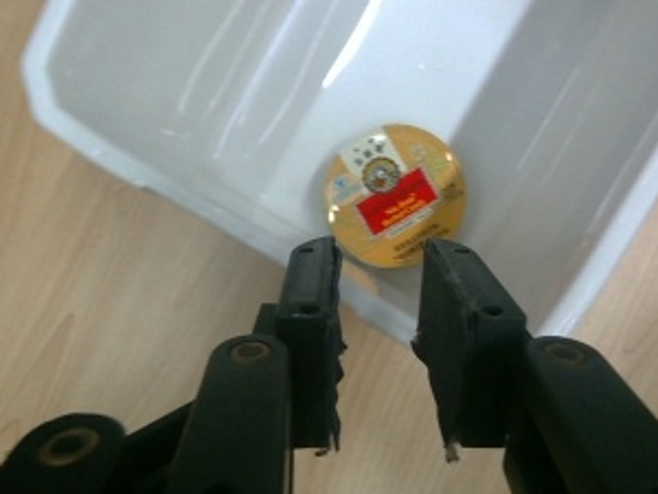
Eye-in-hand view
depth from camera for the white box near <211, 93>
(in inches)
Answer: 9.9 in
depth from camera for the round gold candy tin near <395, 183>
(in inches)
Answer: 8.9 in
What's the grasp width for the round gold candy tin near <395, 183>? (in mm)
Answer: 65 mm
